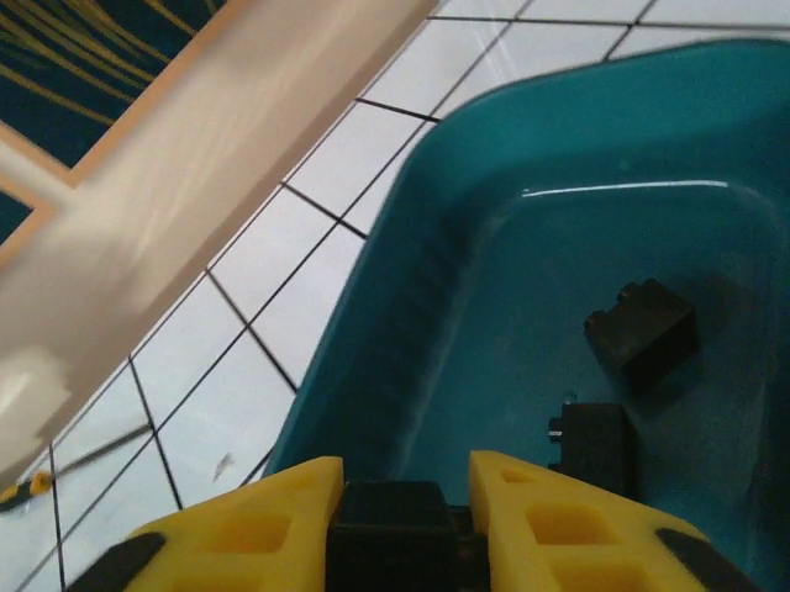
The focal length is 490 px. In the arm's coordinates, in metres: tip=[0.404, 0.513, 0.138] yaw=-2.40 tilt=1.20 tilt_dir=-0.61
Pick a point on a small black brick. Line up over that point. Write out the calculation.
Small black brick: at (389, 529)
Spot straight below the gripper: (564, 572)
Error right in the image: about 0.011 m (measured parallel to the ground, though from here the point appears left of the landing spot)
Error up in the image: about -0.015 m (measured parallel to the ground, though from here the point appears above the landing spot)
Image right, in the arm's axes = (cos(yaw), sin(yaw)) = (cos(-2.40), sin(-2.40)) = (-0.737, -0.675)
Image up, in the arm's axes = (-sin(yaw), cos(yaw)) = (0.675, -0.737)
Move = error right * image right + error up * image up = 0.011 * (-0.737, -0.675) + (-0.015) * (0.675, -0.737) = (-0.018, 0.004) m
New position = tip + move = (0.404, 0.513) + (-0.018, 0.004) = (0.386, 0.517) m
Length of the move = sqrt((-0.018)^2 + 0.004^2) = 0.018 m
Lined up already (within 0.02 m)? 0.018 < 0.02, so yes
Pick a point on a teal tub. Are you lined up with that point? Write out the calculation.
Teal tub: at (407, 284)
Spot straight below the gripper: (564, 572)
Error right in the image: about -0.037 m
Error up in the image: about 0.119 m
Image right, in the arm's axes = (cos(yaw), sin(yaw)) = (cos(-2.40), sin(-2.40)) = (-0.737, -0.675)
Image up, in the arm's axes = (-sin(yaw), cos(yaw)) = (0.675, -0.737)
Move = error right * image right + error up * image up = -0.037 * (-0.737, -0.675) + 0.119 * (0.675, -0.737) = (0.108, -0.063) m
New position = tip + move = (0.404, 0.513) + (0.108, -0.063) = (0.512, 0.450) m
Length of the move = sqrt(0.108^2 + (-0.063)^2) = 0.125 m
Lined up (within 0.02 m)? 0.125 >= 0.02, so no
